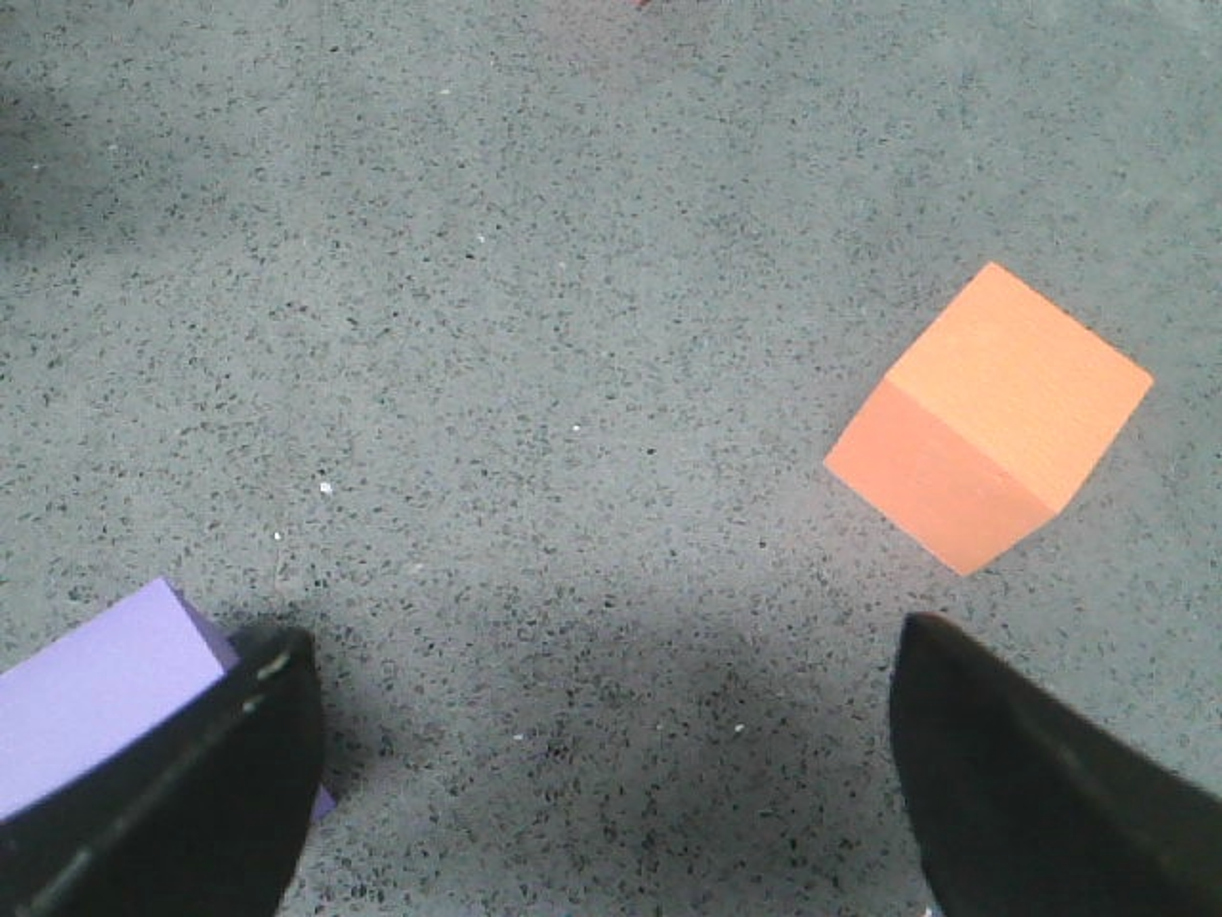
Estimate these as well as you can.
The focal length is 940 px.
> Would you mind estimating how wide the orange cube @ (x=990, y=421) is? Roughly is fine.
0.06 metres
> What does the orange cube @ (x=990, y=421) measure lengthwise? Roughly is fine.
0.08 metres
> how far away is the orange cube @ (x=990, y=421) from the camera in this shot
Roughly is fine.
0.27 metres
